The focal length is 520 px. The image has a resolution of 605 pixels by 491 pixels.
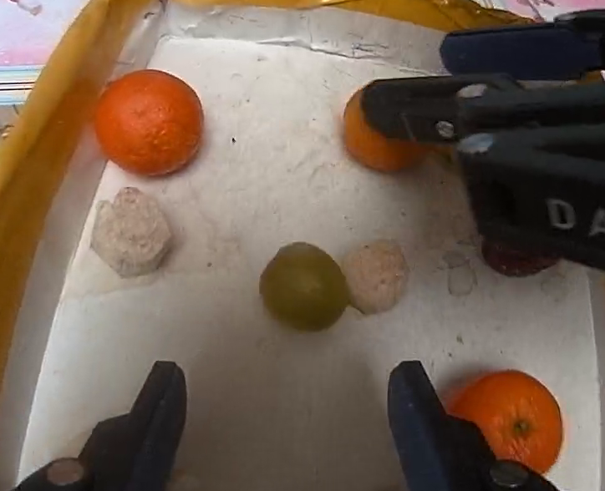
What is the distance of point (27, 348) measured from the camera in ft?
0.42

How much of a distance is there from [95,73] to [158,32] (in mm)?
49

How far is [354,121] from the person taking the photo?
16.8cm

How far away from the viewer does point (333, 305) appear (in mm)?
144

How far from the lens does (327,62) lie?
20.1 cm

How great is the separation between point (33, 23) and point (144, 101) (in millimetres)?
125

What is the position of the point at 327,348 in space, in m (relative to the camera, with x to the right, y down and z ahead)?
(0.008, 0.031, 0.152)

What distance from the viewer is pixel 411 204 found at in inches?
7.00

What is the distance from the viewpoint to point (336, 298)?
14.4 cm

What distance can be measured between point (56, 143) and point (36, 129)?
0.01 metres

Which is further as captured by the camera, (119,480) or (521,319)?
(521,319)

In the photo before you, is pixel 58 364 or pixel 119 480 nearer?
pixel 119 480

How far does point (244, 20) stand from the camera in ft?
0.63

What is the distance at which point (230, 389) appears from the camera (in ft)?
0.47

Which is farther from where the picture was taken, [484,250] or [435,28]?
[435,28]

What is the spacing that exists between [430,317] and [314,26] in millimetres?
122

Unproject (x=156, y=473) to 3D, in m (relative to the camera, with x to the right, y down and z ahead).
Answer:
(-0.028, 0.045, 0.090)

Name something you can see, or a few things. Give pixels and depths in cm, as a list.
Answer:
- green fruit (303, 286): 14.1 cm
